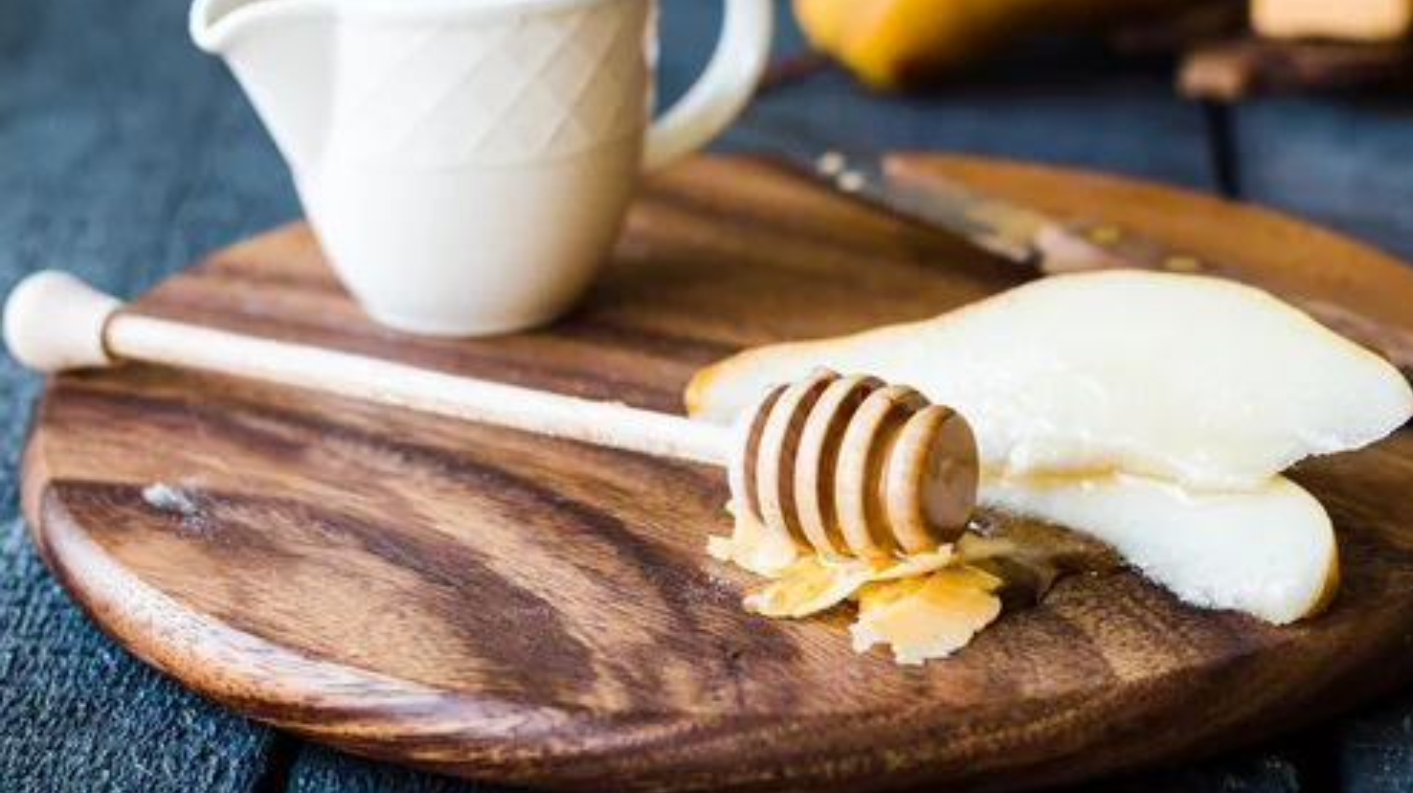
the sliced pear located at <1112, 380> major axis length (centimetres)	11
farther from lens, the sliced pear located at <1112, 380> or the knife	knife
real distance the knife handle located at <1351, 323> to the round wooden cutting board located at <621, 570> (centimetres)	14
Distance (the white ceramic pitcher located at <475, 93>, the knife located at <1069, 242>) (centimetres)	12
